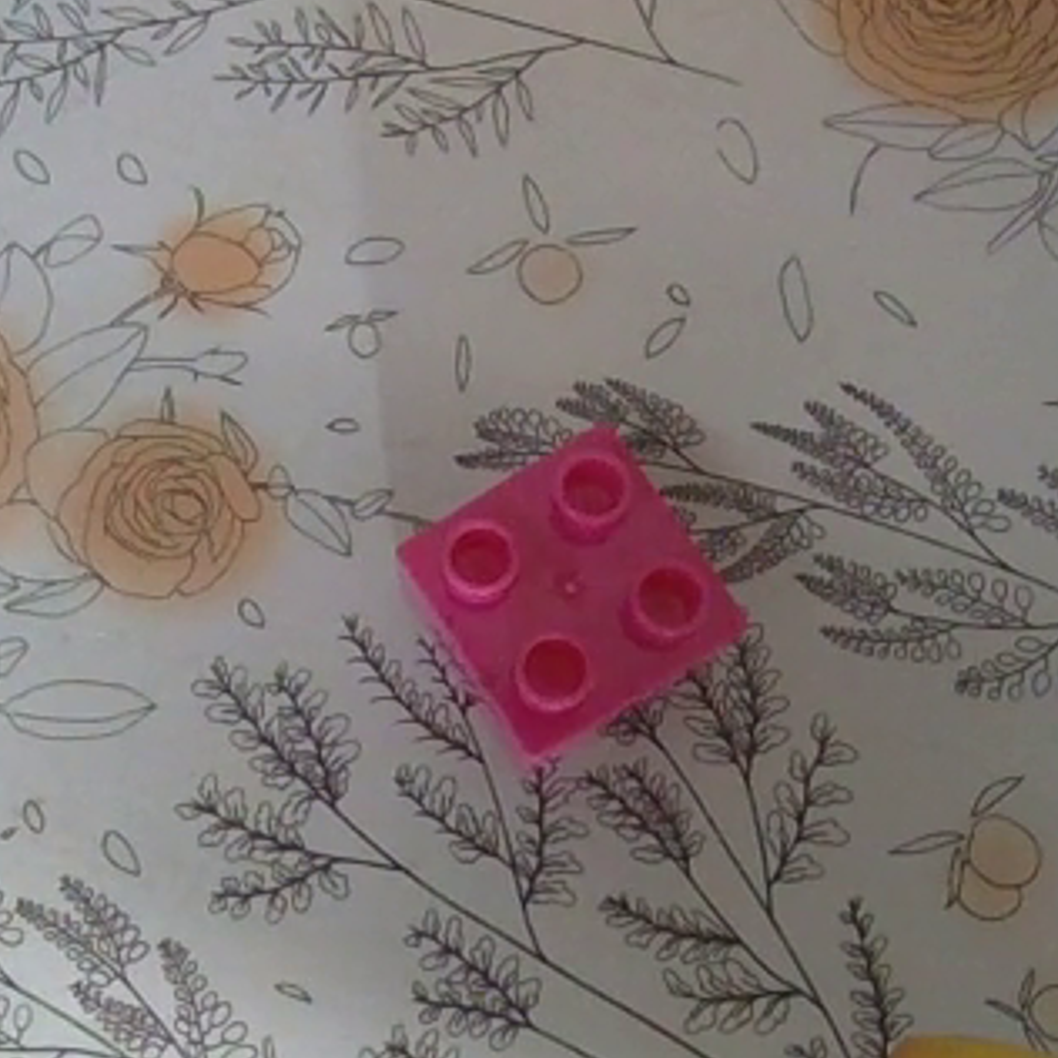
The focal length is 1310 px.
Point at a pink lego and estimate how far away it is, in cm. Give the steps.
Position in the image: (567, 584)
Edge pixels: (462, 664), (677, 521)
Span in the image = √((677 - 462)² + (664 - 521)²) = 258 px
Actual span ≈ 3.2 cm
Depth = focal length · actual span / span in the image = 1310 · 3.2 / 258 = 16.2 cm
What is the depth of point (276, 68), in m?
0.200
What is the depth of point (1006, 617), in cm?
17.3
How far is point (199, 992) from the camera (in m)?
0.171
